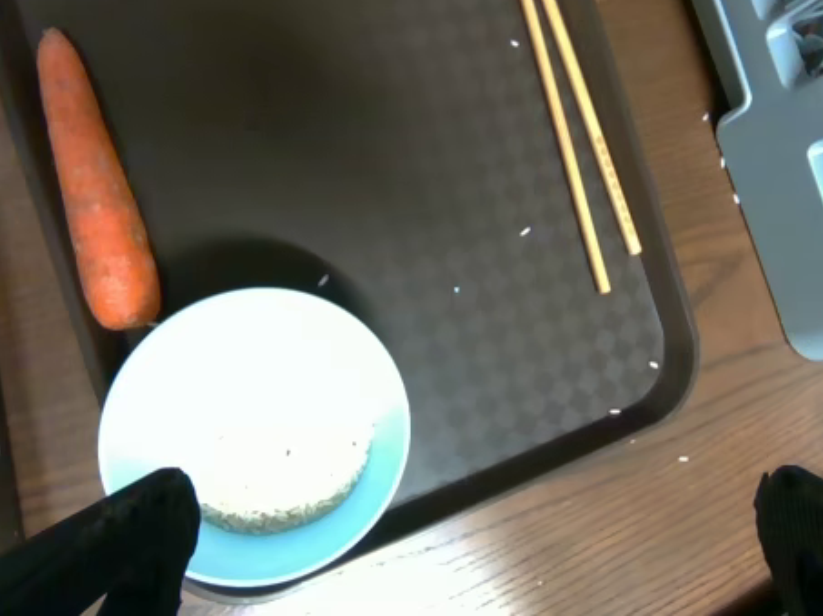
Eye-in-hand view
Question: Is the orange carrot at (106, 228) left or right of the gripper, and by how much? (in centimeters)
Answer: Roughly 15.7 cm left for the orange carrot at (106, 228).

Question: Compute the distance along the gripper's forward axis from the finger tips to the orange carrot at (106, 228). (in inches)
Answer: Close to 6.4 in.

